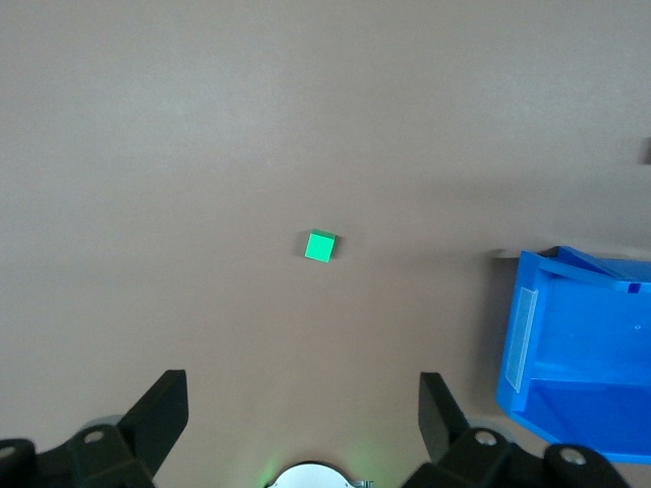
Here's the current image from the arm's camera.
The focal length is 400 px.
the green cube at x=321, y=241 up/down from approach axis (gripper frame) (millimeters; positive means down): -37
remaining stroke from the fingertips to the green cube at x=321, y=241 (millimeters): 396
